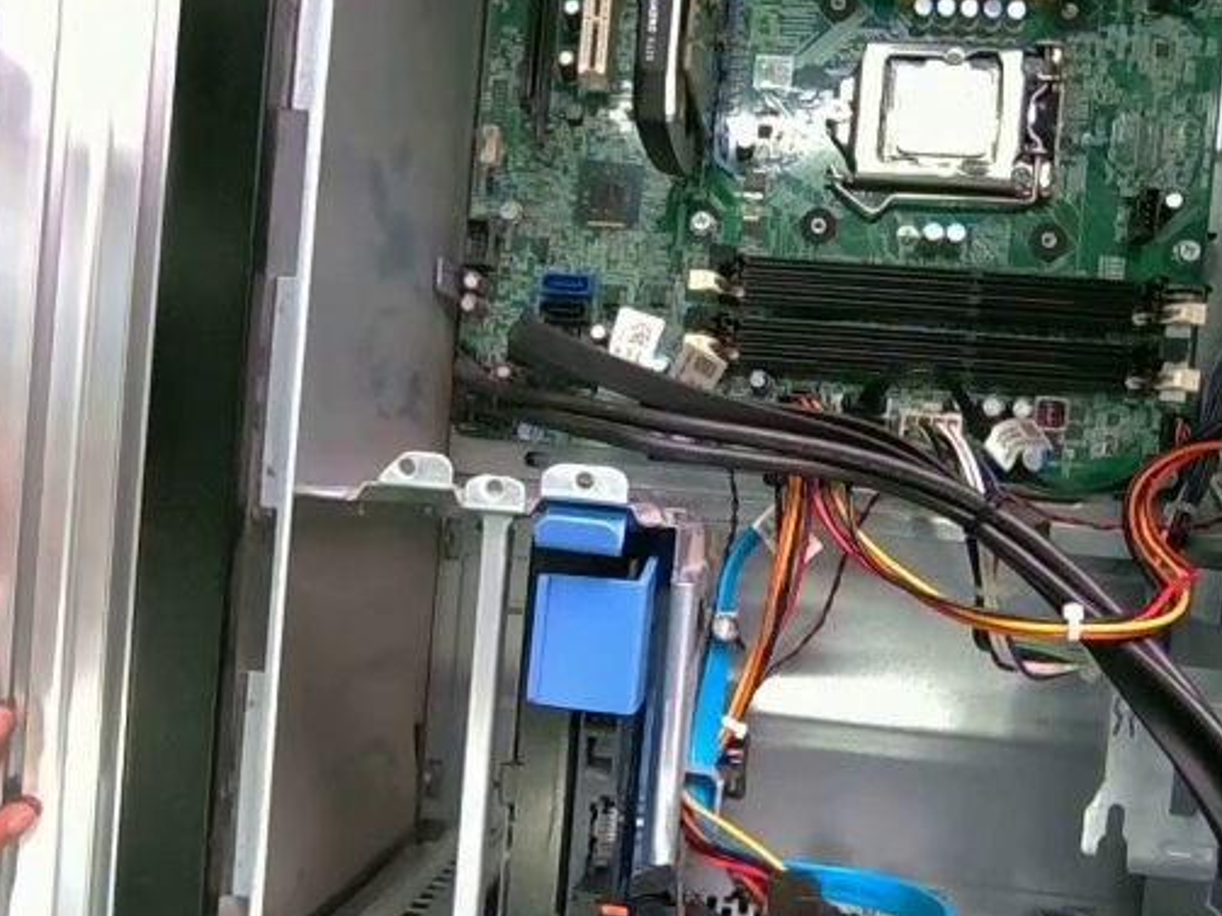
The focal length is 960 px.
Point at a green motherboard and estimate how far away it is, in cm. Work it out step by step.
Pixel: (798, 8)
Endpoints: (477, 151), (1213, 151)
Apparent size = 1213 - 477 = 736 px
Actual size ≈ 24.4 cm
Distance from the camera = focal length · actual size / apparent size = 960 · 24.4 / 736 = 31.8 cm
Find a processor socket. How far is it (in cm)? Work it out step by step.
Pixel: (943, 122)
Endpoints: (834, 129), (1058, 129)
Apparent size = 1058 - 834 = 224 px
Actual size ≈ 7.2 cm
Distance from the camera = focal length · actual size / apparent size = 960 · 7.2 / 224 = 30.9 cm
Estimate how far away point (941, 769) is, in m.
0.335
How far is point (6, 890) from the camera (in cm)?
37.5
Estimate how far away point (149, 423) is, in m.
0.179
